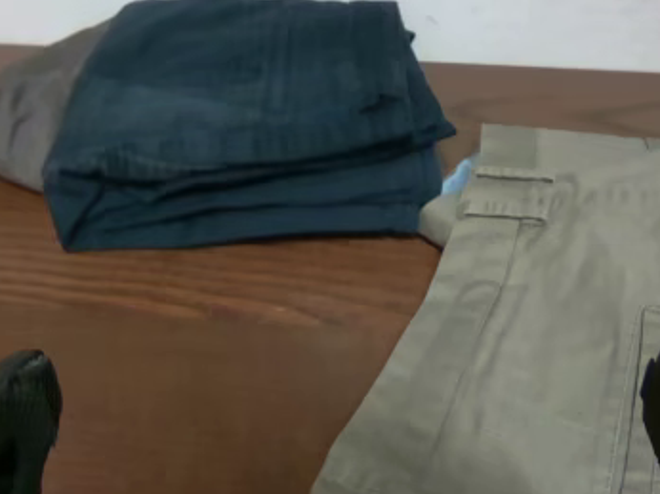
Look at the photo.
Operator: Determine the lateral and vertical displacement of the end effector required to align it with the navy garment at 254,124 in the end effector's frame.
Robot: Move 62 mm left and 78 mm down.
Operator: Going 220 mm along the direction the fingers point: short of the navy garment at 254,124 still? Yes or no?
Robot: Yes
